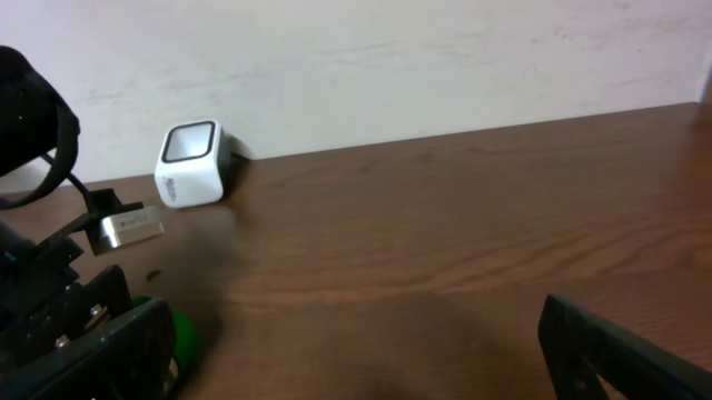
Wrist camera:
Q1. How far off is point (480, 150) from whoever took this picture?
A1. Estimated at 20.6 inches.

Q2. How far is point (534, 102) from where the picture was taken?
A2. About 22.2 inches from the camera.

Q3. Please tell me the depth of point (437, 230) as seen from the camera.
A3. I'd estimate 15.1 inches.

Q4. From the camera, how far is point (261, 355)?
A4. It's 11.2 inches away.

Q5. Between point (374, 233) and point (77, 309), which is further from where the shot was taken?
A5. Point (374, 233) is further away.

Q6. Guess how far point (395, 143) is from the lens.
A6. Around 23.1 inches.

